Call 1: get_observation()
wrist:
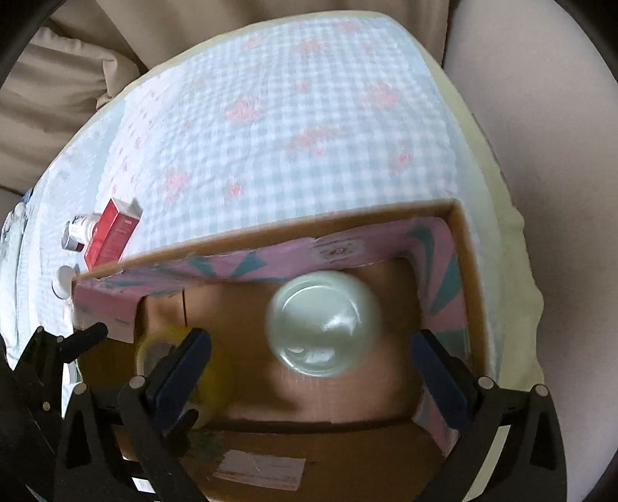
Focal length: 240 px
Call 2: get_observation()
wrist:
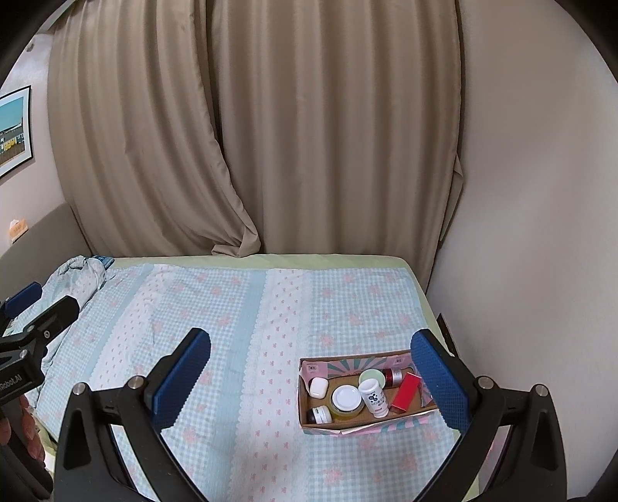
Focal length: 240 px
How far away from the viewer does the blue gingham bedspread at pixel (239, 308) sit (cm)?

78.5 cm

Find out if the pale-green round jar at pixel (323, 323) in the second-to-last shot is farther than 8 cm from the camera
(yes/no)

Yes

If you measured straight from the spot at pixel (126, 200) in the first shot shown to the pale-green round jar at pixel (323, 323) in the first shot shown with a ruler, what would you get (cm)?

32.7 cm

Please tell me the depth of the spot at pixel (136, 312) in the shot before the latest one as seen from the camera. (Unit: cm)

21.7 cm

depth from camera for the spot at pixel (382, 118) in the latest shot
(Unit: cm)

71.0 cm

